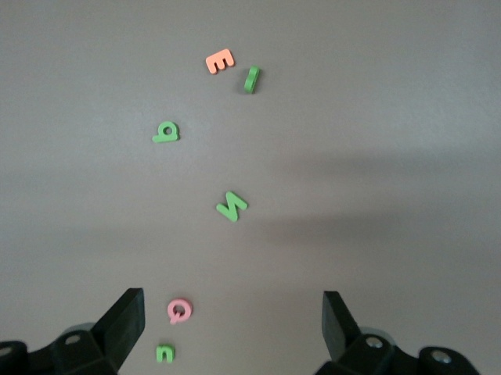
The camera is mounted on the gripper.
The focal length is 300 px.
(1) Find the gripper-frame vertical offset from the pointing axis to the green zigzag letter near (233, 201).
Solution: 1.1 inches up.
(2) tcp to the green zigzag letter near (233, 201) along the approach axis, how far
Solution: 9.1 inches.
(3) Does the green zigzag letter near (233, 201) appear on the left or right relative to the tool tip?
Solution: Left.
